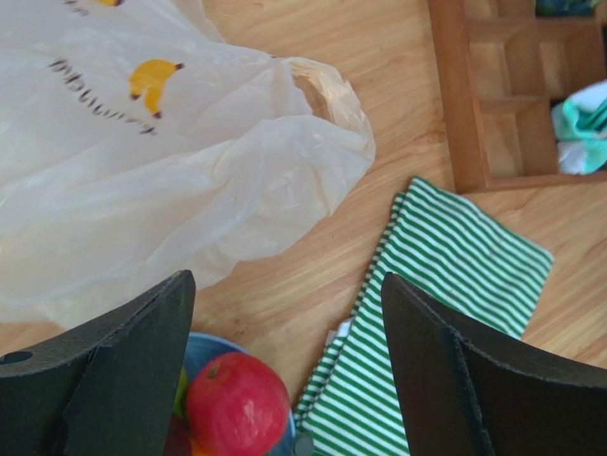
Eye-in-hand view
Tell me the distance from the viewpoint to point x=229, y=265. (in millimeters) -> 310mm
Depth estimate for point x=5, y=220, please. (in millimeters) -> 231mm
Which object has the greater depth, point x=41, y=192 or point x=232, y=69? -> point x=232, y=69
